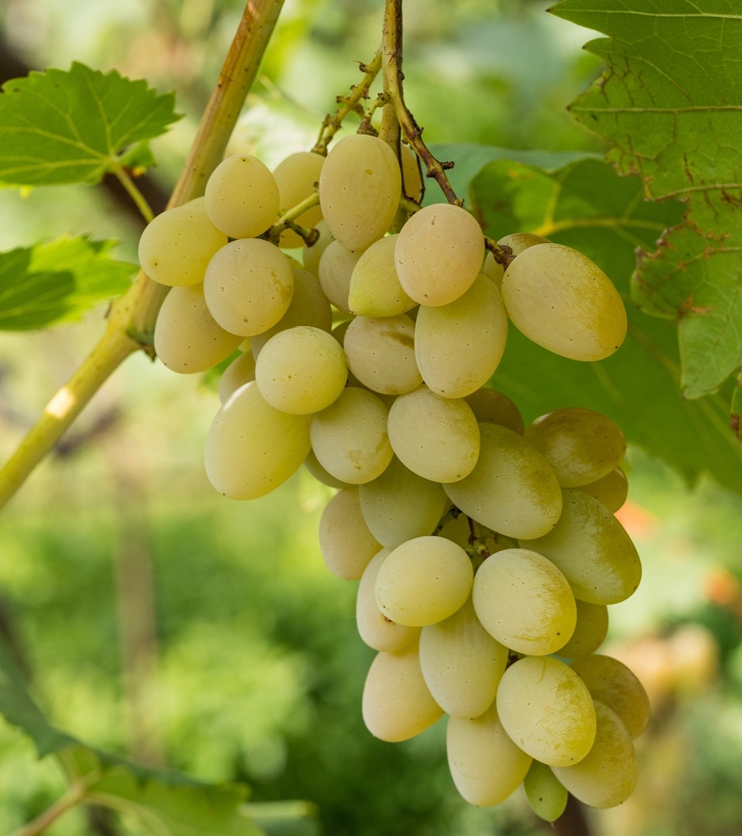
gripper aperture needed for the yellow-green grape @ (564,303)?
About 0.023 m
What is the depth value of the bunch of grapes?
About 0.304 m
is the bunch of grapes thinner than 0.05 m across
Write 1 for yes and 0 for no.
0
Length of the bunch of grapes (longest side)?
About 0.182 m
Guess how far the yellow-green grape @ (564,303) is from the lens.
About 0.294 m
